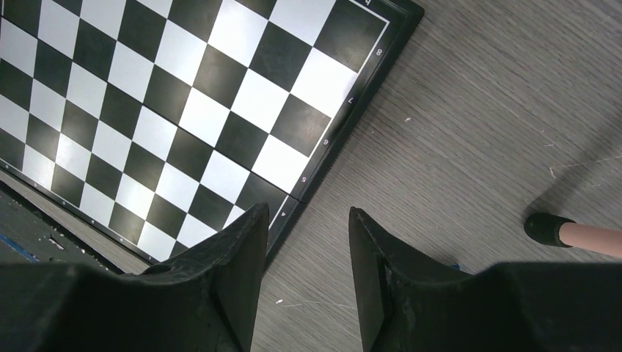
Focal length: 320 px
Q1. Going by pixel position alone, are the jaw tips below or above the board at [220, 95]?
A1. below

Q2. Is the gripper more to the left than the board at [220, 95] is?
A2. no

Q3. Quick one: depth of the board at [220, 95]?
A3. around 21.7 cm

